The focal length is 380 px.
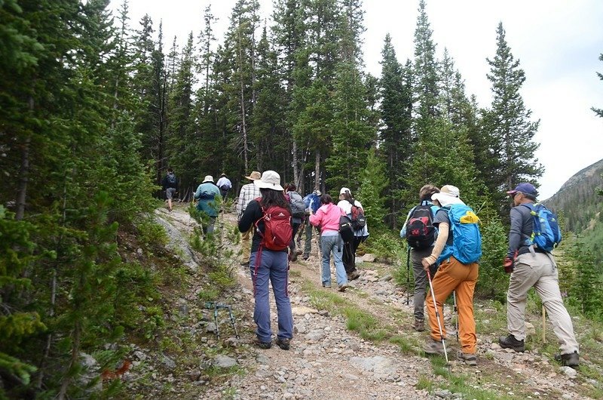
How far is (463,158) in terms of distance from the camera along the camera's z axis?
26672mm

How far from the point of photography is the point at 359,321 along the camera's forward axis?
21.6ft

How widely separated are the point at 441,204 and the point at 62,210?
4794 mm

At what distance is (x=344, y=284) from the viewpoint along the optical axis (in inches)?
361

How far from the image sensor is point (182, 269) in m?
6.96

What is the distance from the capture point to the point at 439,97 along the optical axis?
34.0m

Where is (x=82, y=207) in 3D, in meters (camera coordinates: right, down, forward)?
(-1.74, 0.06, 3.06)

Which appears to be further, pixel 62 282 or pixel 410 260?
pixel 410 260

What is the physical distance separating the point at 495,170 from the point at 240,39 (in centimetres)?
2415

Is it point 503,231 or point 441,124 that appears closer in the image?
point 503,231

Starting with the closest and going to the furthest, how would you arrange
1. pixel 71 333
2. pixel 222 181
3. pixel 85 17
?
1. pixel 71 333
2. pixel 85 17
3. pixel 222 181

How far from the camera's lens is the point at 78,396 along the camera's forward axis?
2574 mm

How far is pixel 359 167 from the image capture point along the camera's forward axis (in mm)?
22016

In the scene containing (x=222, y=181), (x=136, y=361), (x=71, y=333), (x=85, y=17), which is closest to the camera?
(x=71, y=333)

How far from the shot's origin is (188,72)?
36406 mm

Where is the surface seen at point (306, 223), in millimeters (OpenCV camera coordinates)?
(174, 843, 13633)

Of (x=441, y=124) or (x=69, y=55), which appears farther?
(x=441, y=124)

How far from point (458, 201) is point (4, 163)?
5.31 metres

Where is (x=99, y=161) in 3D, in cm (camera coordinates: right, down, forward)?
(-212, -40, 403)

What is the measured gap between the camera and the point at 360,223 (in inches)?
396

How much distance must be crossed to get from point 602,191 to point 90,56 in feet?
56.4

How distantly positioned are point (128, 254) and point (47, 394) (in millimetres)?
3724

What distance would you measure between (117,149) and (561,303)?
22.6 ft
